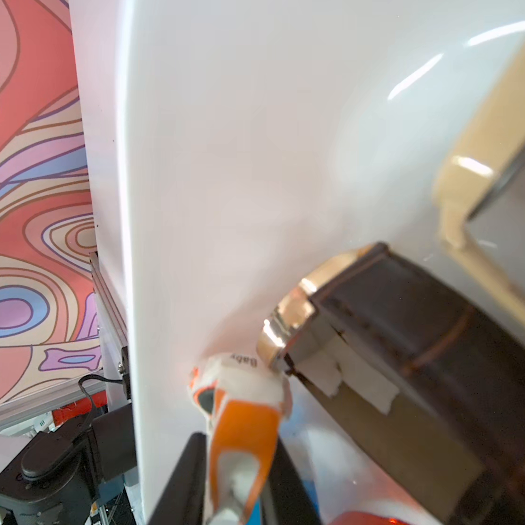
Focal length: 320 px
<question>What's the straight-line gap from fingertip to the white-and-orange watch at (242,440)? In centimeters, please.</question>
<answer>1.5cm from the fingertips.</answer>
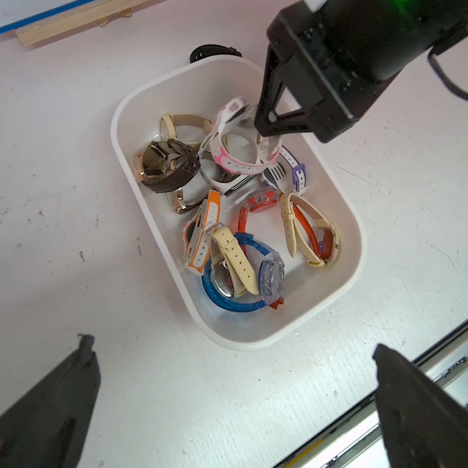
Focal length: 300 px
<question>What's the straight-line gap from fingertip to the white storage box at (352,222)? In centimeters, please.</question>
<answer>19.9cm from the fingertips.</answer>
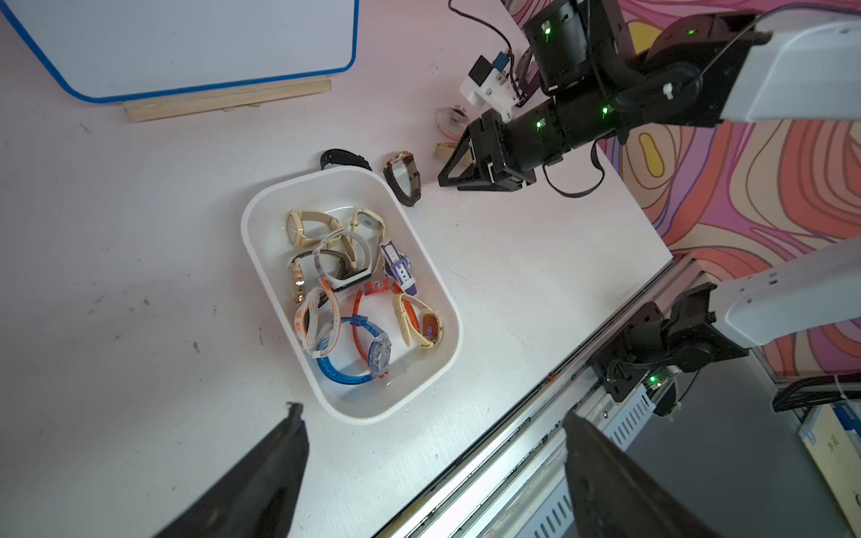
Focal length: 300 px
<question>What's the straight-line gap from fingertip to the shallow white plastic storage box at (373,411)? In centimeters, please.</question>
<answer>21.2cm from the fingertips.</answer>
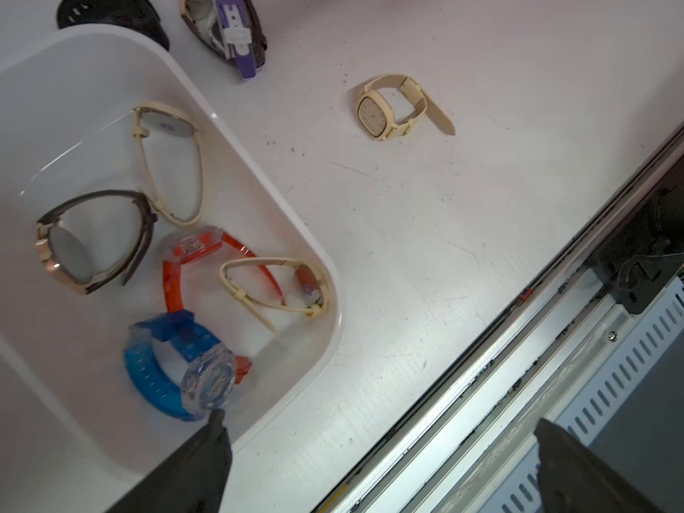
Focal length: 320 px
<question>What's the straight-line gap from fingertip to the white storage box at (28,121)? In centimeters, please.</question>
<answer>29.2cm from the fingertips.</answer>
